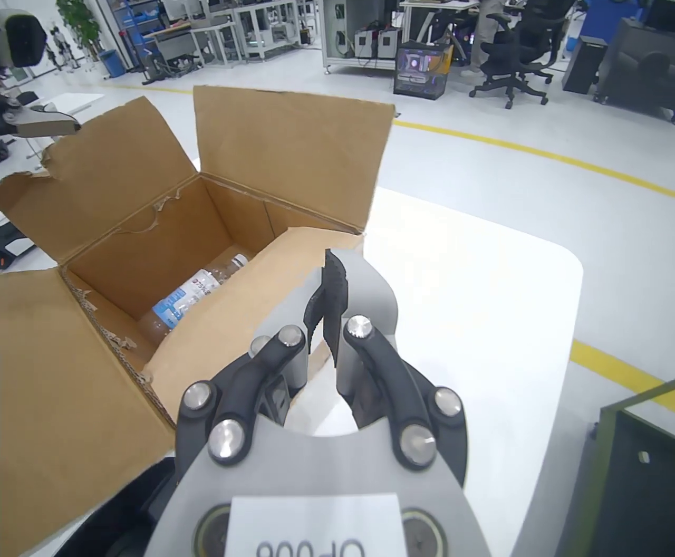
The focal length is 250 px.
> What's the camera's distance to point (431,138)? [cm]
184.5
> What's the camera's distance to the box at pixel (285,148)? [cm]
28.7
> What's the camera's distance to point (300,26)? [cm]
402.6
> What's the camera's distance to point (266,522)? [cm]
4.6
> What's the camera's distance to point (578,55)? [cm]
200.9
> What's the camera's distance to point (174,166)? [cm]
37.5
